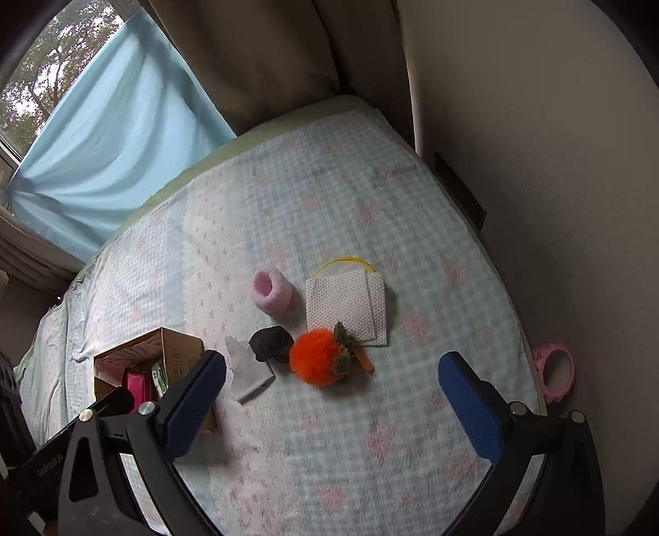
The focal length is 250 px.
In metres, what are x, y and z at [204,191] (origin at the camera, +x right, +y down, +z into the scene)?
(-0.328, -0.239, 0.566)

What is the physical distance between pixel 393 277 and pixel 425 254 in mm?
59

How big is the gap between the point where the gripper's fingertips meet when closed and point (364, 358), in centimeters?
20.5

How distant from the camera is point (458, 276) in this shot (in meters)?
0.317

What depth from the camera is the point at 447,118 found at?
0.474 metres

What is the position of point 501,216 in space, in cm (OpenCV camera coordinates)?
(38.0, -14.7, 45.1)

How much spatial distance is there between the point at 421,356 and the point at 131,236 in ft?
2.881

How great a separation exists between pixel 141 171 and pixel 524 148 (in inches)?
49.50

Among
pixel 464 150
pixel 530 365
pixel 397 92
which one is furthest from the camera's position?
pixel 397 92

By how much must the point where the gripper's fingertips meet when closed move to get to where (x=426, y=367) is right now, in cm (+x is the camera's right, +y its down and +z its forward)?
(12.3, 7.2, 16.3)

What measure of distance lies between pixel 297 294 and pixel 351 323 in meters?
0.105

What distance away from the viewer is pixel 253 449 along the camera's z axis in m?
0.316

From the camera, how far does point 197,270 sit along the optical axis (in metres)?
0.478

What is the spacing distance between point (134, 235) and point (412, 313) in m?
0.821

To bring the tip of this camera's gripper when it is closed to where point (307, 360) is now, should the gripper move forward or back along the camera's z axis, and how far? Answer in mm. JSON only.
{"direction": "forward", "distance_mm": 162}

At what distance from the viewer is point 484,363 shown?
0.877 feet

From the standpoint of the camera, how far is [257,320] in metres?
0.395

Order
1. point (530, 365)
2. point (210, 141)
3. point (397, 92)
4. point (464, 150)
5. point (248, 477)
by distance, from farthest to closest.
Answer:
point (210, 141) → point (397, 92) → point (464, 150) → point (248, 477) → point (530, 365)

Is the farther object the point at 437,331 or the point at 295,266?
the point at 295,266

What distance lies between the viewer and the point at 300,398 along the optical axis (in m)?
0.329

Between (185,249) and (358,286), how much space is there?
1.396 feet

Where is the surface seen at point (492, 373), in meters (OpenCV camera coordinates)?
(0.208, 0.116, 0.258)

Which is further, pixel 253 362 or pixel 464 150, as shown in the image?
pixel 464 150

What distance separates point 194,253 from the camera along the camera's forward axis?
1.631ft

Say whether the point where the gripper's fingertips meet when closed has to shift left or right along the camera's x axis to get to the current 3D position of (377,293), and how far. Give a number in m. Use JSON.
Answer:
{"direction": "right", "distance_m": 0.062}

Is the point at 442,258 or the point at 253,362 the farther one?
the point at 253,362

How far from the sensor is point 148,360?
0.428 meters
